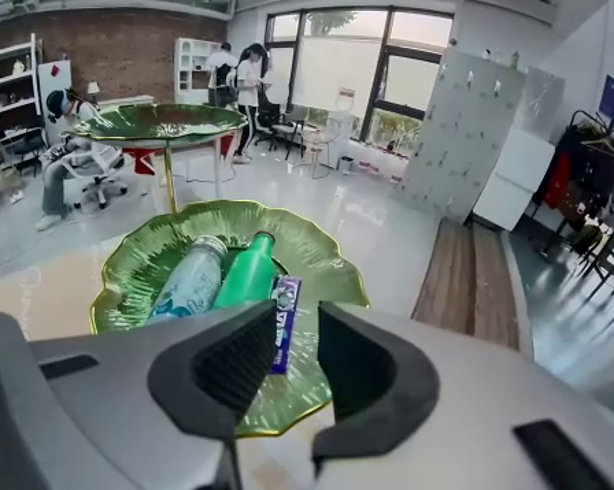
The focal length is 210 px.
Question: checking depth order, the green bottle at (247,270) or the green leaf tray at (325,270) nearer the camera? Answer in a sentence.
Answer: Of the two, the green bottle at (247,270) and the green leaf tray at (325,270), the one nearest the camera is the green bottle.

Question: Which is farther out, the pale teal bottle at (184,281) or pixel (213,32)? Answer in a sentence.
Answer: Checking the pale teal bottle at (184,281) against pixel (213,32), the farther from the camera turns out to be pixel (213,32).

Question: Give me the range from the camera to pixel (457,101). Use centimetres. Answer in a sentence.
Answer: Pixel (457,101) has a depth from the camera of 156 centimetres.

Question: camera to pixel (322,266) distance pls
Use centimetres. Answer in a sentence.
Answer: Along the camera's viewing axis, pixel (322,266) is 19 centimetres out.

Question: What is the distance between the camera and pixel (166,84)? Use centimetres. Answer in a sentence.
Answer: From the viewpoint of this photo, pixel (166,84) is 296 centimetres away.

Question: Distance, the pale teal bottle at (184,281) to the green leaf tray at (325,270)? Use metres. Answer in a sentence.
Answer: The segment joining the pale teal bottle at (184,281) and the green leaf tray at (325,270) has a length of 0.11 metres.

